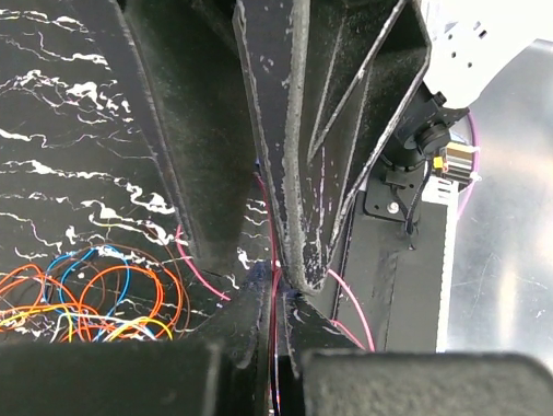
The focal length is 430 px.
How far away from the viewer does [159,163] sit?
0.118 m

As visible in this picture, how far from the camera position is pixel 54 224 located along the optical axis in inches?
20.30

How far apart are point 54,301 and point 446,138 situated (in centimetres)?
46.9

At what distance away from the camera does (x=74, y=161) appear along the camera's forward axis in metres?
0.548

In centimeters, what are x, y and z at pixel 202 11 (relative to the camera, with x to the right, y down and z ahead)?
(-2.0, -5.2, 11.5)

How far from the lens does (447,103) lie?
0.415 m

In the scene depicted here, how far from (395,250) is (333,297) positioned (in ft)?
0.317

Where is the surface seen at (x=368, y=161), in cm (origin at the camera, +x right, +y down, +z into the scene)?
(2.7, -1.3, 12.3)

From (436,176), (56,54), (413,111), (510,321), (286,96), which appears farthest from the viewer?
(56,54)

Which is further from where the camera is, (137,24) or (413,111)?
(413,111)

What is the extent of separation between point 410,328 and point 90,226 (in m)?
0.399

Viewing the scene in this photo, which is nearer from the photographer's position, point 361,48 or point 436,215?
point 361,48

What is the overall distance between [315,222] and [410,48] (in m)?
0.059

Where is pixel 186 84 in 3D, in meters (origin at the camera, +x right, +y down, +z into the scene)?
(-0.023, -0.032, 0.111)

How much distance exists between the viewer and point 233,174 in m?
0.126

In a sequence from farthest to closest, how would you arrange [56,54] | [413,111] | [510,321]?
1. [56,54]
2. [510,321]
3. [413,111]

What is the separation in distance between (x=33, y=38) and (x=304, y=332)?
692 mm

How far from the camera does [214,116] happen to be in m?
0.119

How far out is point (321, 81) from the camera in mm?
111

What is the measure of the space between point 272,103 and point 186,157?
0.033 m

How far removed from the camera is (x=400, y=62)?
0.126 m

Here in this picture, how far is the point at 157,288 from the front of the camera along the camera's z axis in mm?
491
